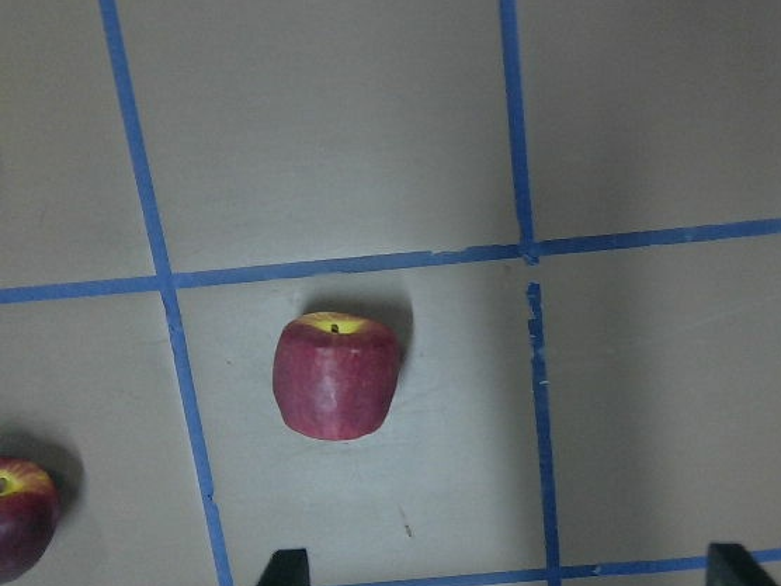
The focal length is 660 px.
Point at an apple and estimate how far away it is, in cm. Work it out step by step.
Position in the image: (335, 373)
Edge pixels: (324, 438), (345, 313)
Size in pixels = √((345 - 324)² + (438 - 313)²) = 127 px
True size ≈ 7.8 cm
Distance = focal length × true size / size in pixels = 660 × 7.8 / 127 = 40.5 cm
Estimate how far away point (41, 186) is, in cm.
41.4
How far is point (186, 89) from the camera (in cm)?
39.8
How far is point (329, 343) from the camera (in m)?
0.389
